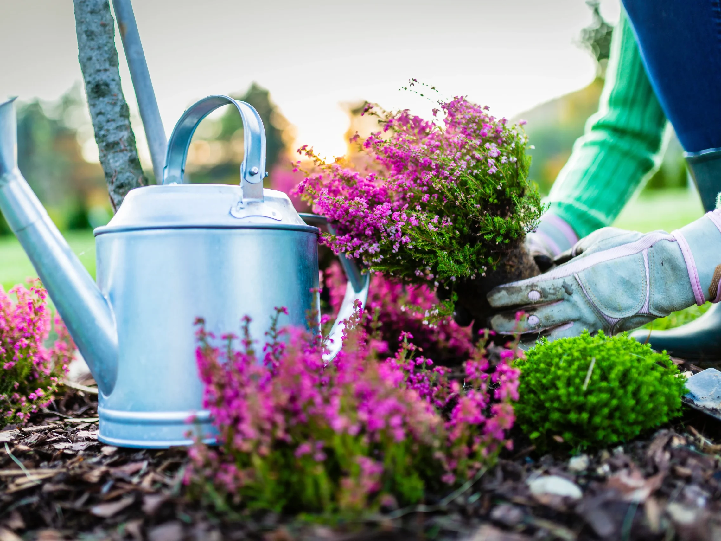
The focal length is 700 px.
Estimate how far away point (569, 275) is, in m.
0.745
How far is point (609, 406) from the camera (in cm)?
56.8
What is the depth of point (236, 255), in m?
0.621
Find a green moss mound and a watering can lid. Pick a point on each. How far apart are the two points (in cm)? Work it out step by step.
Green moss mound: pixel (595, 391), depth: about 57.4 cm
Watering can lid: pixel (202, 210), depth: about 62.9 cm
Difference in the image plane: about 36.7 cm
Depth difference = 62.9 - 57.4 = 5.5 cm
Distance = sqrt(difference in the image plane^2 + depth difference^2) = sqrt(36.7^2 + 5.5^2) = 37.1 cm
